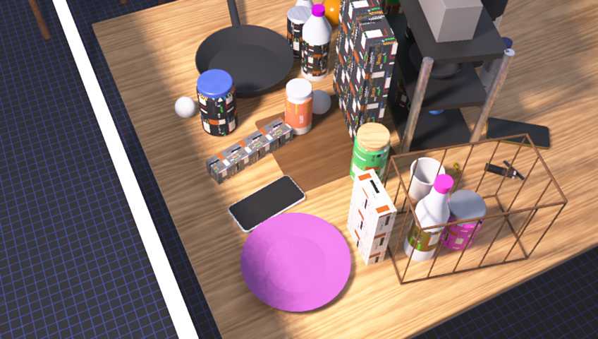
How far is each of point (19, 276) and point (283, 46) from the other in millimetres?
1140

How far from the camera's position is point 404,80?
4.090ft

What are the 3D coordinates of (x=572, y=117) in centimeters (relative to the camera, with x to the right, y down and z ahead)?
(64.9, -12.3, 138.6)

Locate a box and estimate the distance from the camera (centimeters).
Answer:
(249, 150), 125.5 centimeters

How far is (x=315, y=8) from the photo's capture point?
1306 mm

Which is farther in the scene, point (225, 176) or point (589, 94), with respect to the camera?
point (589, 94)

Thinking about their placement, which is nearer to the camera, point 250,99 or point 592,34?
point 250,99

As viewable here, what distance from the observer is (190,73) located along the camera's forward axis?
144.7cm

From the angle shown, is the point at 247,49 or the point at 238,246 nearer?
the point at 238,246

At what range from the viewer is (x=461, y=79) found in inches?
49.12

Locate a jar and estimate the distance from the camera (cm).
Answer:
(299, 105), 125.1 cm

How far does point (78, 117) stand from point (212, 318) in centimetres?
99.9

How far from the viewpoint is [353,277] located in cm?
112.5

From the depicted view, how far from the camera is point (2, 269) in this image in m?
1.871

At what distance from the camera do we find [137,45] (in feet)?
4.936

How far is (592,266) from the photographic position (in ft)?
6.298

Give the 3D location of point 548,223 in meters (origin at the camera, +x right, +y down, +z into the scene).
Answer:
(0.517, 0.112, 1.208)

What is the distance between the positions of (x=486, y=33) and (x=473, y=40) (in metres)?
0.037

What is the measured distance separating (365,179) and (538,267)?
40.7 cm
